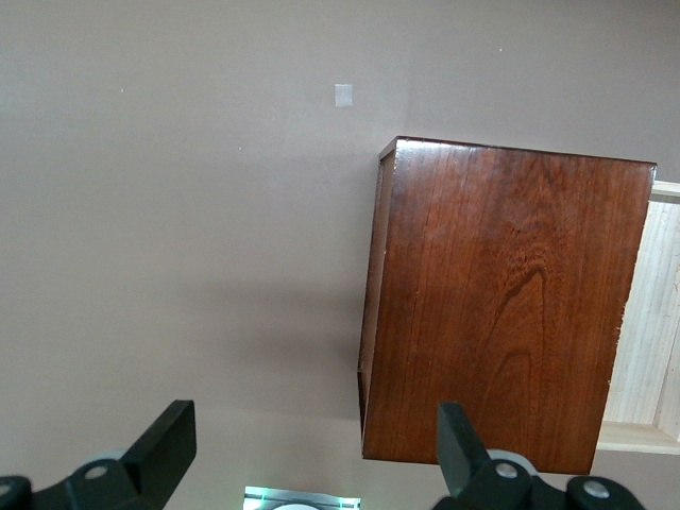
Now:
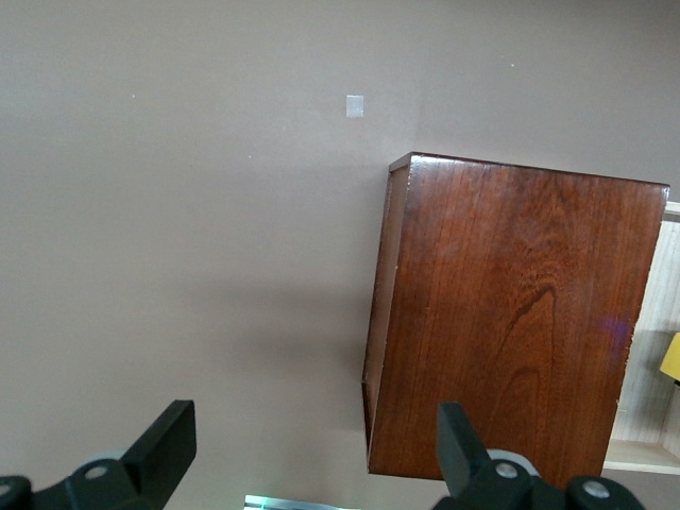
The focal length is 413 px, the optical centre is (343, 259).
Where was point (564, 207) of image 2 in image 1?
[551, 188]
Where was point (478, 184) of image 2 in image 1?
[464, 167]
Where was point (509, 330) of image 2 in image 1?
[499, 313]
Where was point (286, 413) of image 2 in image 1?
[283, 404]
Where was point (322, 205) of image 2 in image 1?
[313, 195]
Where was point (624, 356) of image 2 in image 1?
[614, 336]
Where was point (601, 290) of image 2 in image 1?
[591, 271]
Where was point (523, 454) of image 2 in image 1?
[516, 436]
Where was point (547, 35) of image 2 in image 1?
[535, 19]
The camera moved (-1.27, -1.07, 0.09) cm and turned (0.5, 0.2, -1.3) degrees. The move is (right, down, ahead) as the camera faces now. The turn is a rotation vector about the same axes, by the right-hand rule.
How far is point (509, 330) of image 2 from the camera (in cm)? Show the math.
Match in image 1: (499, 313)
Lens distortion: small
With the camera's turn undone = (499, 313) rotated by (-0.5, -0.2, 1.3) degrees = (496, 320)
Shift in x = 496 - 509 = -13 px
Pixels from centre = 496 - 343 = 153 px
Depth = (focal length * move right - pixels from centre * move ahead) / shift = (413 * (-1.27) - 153 * 0.09) / (-13) = (-524.51 - 13.77) / (-13) = -538.28 / (-13) = 41.4 cm
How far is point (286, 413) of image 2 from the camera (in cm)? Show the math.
Match in image 1: (283, 404)
Lens distortion: small
With the camera's turn undone = (283, 404) rotated by (-0.5, -0.2, 1.3) degrees = (278, 407)
Shift in x = 278 - 286 = -8 px, too small to triangulate
Depth by eye: about 65.7 cm
